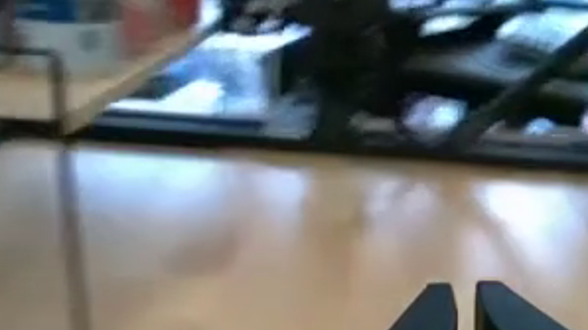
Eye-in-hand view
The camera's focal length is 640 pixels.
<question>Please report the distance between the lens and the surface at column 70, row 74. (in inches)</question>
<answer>16.6 in.</answer>
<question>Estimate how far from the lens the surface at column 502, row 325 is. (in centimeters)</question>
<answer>8.2 cm.</answer>
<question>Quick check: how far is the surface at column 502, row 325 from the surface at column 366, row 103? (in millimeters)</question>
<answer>677 mm.</answer>
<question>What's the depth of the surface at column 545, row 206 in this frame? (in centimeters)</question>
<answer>63.5 cm.</answer>
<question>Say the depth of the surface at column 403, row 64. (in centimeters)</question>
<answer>104.0 cm.</answer>
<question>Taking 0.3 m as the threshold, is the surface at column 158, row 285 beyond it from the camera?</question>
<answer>Yes.</answer>
